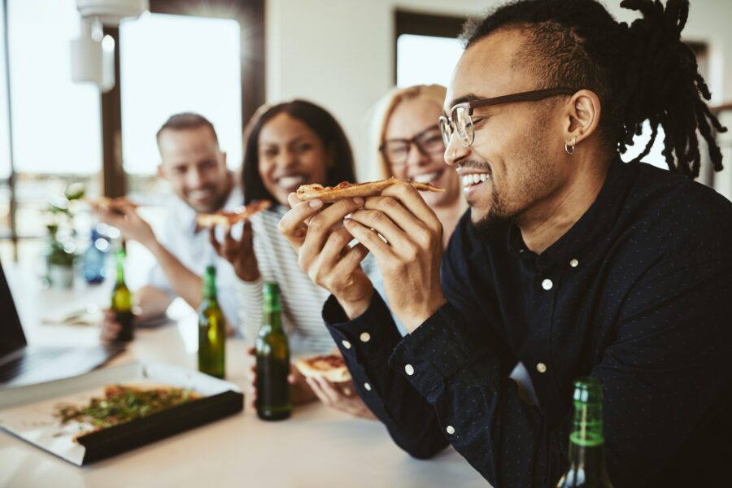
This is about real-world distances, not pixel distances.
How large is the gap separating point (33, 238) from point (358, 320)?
15.8 feet

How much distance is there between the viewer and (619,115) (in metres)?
1.26

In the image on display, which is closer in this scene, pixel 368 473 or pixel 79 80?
pixel 368 473

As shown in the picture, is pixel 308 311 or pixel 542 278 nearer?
pixel 542 278

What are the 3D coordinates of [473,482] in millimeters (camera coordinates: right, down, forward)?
(192, 426, 1055)

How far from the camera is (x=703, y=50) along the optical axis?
643 cm

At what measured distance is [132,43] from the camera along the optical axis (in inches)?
192

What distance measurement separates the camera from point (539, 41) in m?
1.20

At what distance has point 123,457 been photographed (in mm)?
1121

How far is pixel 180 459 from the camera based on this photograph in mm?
1115

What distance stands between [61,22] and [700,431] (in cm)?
536

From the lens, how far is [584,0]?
1.27 meters

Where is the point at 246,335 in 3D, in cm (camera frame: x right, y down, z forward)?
(-40, 31, 198)

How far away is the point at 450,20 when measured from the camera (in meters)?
5.70

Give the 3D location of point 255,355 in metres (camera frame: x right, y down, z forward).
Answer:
(-0.25, 0.25, 1.32)

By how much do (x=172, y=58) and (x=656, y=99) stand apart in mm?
4516

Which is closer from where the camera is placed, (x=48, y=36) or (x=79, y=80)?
(x=79, y=80)

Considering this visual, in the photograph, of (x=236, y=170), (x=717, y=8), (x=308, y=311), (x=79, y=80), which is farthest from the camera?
(x=717, y=8)

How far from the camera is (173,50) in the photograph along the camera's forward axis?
4.98 metres

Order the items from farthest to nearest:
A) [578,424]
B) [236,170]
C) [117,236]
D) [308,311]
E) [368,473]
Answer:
1. [117,236]
2. [236,170]
3. [308,311]
4. [368,473]
5. [578,424]

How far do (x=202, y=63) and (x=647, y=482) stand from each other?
191 inches

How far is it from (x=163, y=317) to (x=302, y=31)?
3438 millimetres

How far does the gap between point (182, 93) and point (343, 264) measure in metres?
4.41
